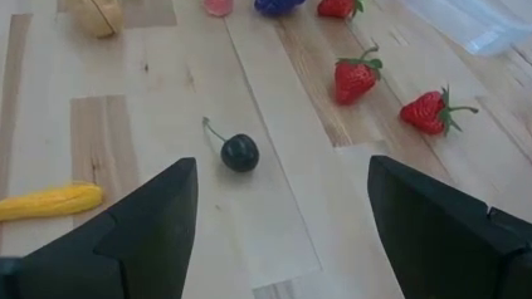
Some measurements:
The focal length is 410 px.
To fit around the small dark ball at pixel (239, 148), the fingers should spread 23 mm.
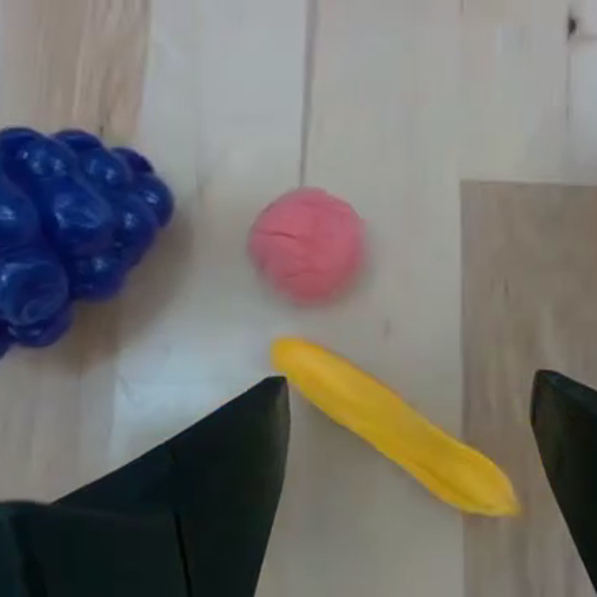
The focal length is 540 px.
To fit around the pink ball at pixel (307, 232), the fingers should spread 27 mm.
